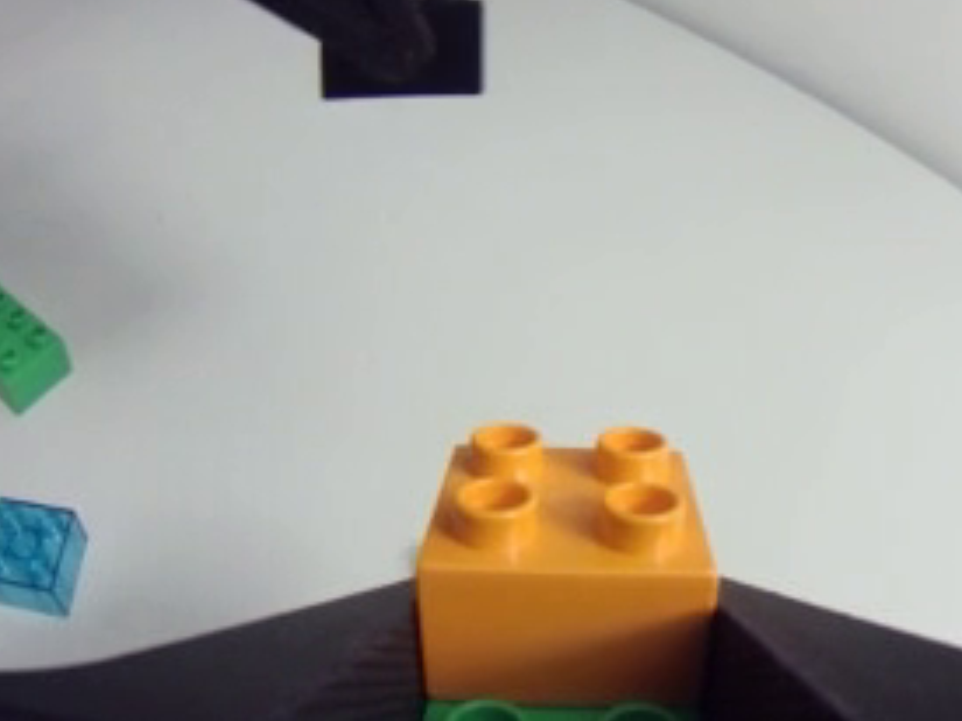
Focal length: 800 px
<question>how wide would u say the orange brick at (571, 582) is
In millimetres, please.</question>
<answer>Maybe 32 mm.</answer>
